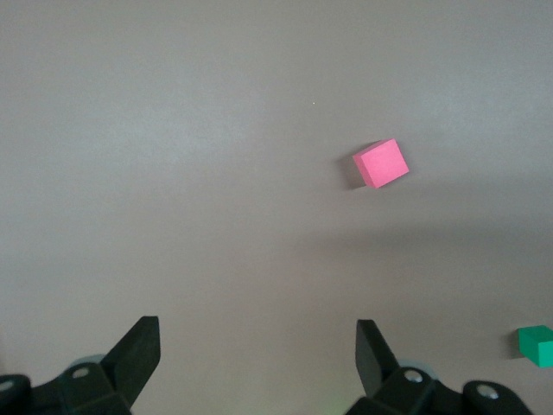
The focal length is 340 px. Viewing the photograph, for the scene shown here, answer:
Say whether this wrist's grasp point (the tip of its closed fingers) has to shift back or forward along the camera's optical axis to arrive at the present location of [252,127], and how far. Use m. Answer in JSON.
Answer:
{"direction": "forward", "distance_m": 0.418}

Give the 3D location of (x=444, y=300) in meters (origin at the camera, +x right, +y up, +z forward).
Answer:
(0.312, -0.169, 0.629)

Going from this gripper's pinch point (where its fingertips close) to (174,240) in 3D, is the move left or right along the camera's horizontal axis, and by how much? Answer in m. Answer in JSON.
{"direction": "left", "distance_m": 0.182}

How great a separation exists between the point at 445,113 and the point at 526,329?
0.44 meters

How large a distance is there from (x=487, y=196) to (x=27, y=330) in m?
0.91

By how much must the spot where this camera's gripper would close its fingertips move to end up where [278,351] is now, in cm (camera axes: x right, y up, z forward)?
(0.9, -21.1, 48.5)

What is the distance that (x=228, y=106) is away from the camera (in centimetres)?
57.7

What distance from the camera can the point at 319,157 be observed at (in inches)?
23.20

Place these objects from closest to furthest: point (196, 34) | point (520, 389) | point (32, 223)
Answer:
point (196, 34)
point (32, 223)
point (520, 389)

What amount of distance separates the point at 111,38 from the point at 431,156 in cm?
58.7

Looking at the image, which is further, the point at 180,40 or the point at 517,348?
the point at 517,348

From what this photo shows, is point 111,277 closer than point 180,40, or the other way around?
point 180,40

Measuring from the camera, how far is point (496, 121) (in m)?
0.58

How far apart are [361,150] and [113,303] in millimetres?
544

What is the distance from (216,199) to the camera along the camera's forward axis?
604mm

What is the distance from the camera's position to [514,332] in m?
0.64

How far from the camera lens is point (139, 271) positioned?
0.63m

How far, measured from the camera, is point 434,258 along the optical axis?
61.6cm

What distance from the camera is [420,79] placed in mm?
566

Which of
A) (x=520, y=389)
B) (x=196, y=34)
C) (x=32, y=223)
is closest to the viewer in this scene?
(x=196, y=34)

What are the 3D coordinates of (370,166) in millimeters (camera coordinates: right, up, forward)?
(145, 71, 533)

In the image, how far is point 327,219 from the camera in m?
0.61

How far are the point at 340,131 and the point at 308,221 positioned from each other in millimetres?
168

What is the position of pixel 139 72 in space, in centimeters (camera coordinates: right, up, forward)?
(-23.9, 23.8, 56.9)

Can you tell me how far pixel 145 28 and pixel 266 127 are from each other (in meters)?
0.26

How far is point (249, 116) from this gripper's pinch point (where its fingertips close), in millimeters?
475
